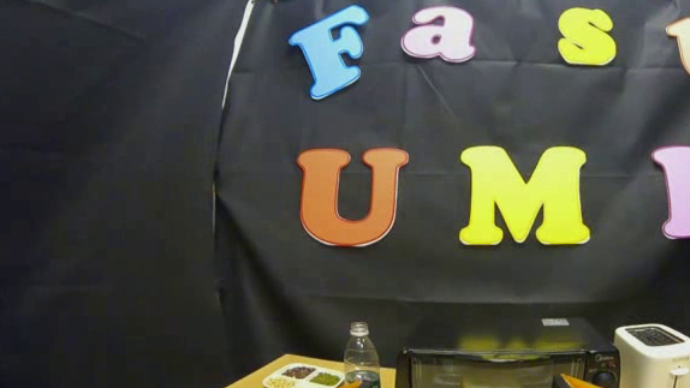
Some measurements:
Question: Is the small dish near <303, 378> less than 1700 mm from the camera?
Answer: yes

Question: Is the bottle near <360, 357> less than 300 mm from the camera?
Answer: no

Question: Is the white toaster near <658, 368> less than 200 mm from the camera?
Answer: no

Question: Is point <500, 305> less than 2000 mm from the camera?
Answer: yes

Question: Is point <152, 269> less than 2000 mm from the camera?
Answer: yes

